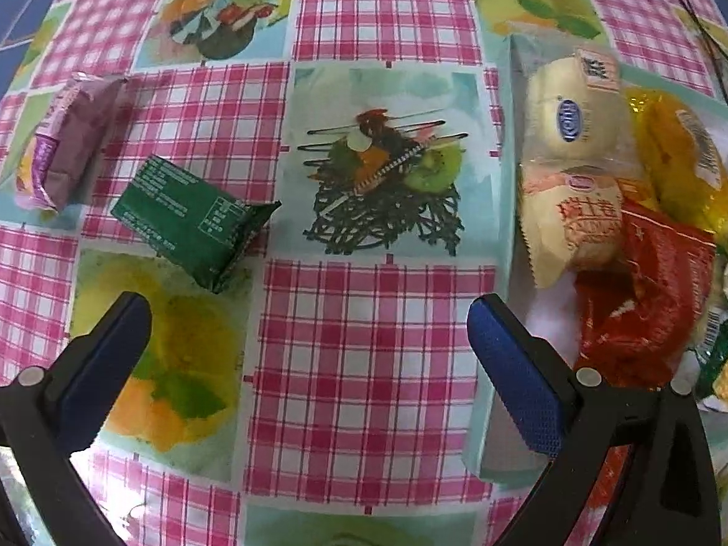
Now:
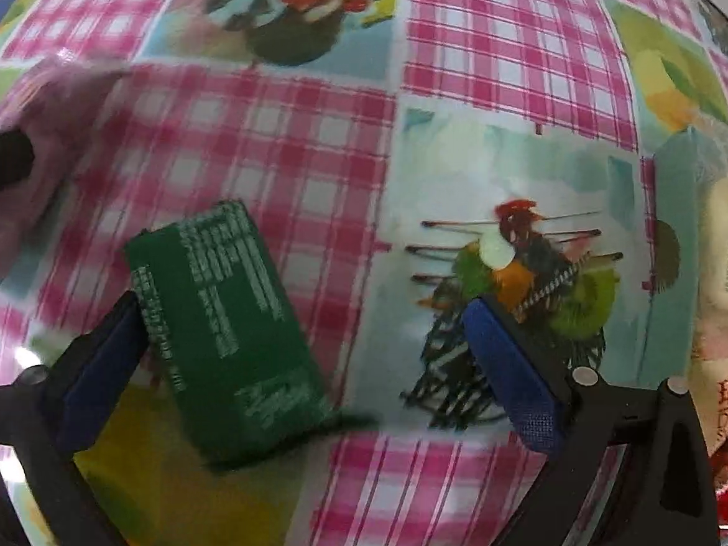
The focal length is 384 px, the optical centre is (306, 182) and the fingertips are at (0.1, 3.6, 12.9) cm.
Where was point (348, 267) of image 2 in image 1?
[265, 163]
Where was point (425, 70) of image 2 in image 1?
[307, 44]
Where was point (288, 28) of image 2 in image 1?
[222, 36]
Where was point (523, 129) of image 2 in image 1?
[376, 66]
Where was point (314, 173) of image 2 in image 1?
[242, 116]
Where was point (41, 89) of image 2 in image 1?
[77, 94]
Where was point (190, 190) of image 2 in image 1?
[173, 141]
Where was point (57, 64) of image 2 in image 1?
[81, 81]
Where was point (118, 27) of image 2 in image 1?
[115, 54]
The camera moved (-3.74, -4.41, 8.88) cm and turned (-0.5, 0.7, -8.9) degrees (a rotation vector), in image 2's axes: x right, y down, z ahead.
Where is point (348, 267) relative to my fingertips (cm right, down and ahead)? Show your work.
In image 1: (265, 163)
Lens distortion: small
Without the rotation = (265, 163) rotated by (0.5, -0.7, 8.9) degrees = (264, 153)
Parallax in y = 153 - 267 = -114 px
Pixels from centre = 153 - 182 = -29 px
Depth = (focal length × move down - pixels from centre × move ahead) / parallax = (384 × (-4.41) - (-29) × 8.88) / (-114) = (-1693.44 - (-257.52)) / (-114) = -1435.92 / (-114) = 12.6 cm
Right of the camera = (x - centre x) × depth / focal length = (348 - 306) × 12.6 / 384 = 1.4 cm
Down from the camera = (y - centre y) × depth / focal length = (267 - 182) × 12.6 / 384 = 2.8 cm
Offset = (right, down, depth) - fingertips = (1.4, 2.8, 12.6) - (0.1, 3.6, 12.9) = (1.3, -0.8, -0.3) cm
Between the fingers? yes
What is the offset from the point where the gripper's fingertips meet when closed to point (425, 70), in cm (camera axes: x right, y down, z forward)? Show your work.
In image 1: (307, 44)
Lens distortion: small
Without the rotation = (307, 44) rotated by (0.5, -0.7, 8.9) degrees = (324, 42)
Parallax in x = 324 - 425 = -101 px
Pixels from centre = 324 - 306 = 18 px
Depth = (focal length × move right - pixels from centre × move ahead) / parallax = (384 × (-3.74) - 18 × 8.88) / (-101) = (-1436.16 - 159.84) / (-101) = -1596 / (-101) = 15.8 cm
Right of the camera ≈ 5.2 cm
Down from the camera ≈ -4.9 cm
Offset = (right, down, depth) - fingertips = (5.2, -4.9, 15.8) - (0.1, 3.6, 12.9) = (5.1, -8.5, 2.9) cm
Between the fingers? no
